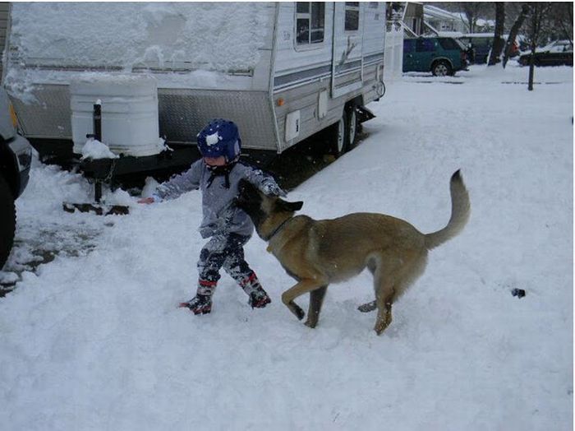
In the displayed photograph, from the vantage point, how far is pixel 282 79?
740cm

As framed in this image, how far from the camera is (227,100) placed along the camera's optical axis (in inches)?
287

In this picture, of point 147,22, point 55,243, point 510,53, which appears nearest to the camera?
point 55,243

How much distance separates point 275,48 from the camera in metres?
7.08

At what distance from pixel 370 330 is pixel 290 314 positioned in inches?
24.7

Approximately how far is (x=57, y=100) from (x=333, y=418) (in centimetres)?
587

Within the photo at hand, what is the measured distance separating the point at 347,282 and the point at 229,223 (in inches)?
42.3

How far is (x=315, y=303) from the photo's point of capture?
4.49 meters

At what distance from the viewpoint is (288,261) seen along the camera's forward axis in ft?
14.4

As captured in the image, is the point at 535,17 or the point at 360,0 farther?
the point at 535,17

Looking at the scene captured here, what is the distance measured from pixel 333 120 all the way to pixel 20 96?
449 centimetres

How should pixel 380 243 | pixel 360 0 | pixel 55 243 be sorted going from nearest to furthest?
pixel 380 243 < pixel 55 243 < pixel 360 0

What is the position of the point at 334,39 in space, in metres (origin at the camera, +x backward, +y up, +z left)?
(-9.48, 2.59, -0.69)

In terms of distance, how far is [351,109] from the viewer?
11289 millimetres

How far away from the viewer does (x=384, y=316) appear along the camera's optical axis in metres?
4.40

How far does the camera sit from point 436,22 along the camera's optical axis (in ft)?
202

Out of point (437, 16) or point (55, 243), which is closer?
point (55, 243)

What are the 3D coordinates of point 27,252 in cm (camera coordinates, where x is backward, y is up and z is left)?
(-580, -34, 234)

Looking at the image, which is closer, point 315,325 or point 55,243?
point 315,325

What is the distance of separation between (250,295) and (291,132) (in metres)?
3.45

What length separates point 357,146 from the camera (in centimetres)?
1131

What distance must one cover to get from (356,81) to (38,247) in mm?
6839

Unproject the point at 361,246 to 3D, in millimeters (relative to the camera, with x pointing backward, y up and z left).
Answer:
(-4363, -209, -498)
